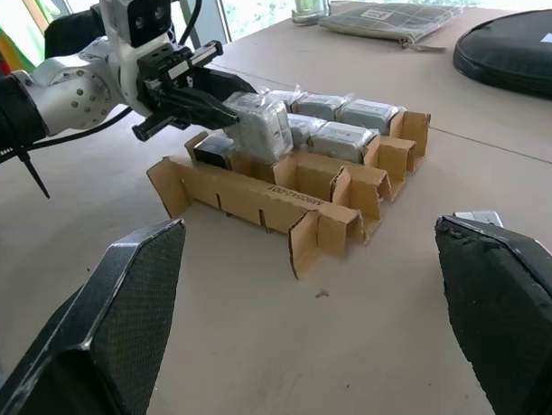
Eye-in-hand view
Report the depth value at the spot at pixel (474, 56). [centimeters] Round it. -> roughly 38 cm
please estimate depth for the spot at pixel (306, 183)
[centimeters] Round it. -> roughly 27 cm
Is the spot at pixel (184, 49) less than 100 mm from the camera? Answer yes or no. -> no
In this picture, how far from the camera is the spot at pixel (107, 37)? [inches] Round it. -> roughly 11 in
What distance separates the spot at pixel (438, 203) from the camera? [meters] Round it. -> roughly 0.26 m
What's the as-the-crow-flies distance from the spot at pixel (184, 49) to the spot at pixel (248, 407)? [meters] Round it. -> roughly 0.26 m
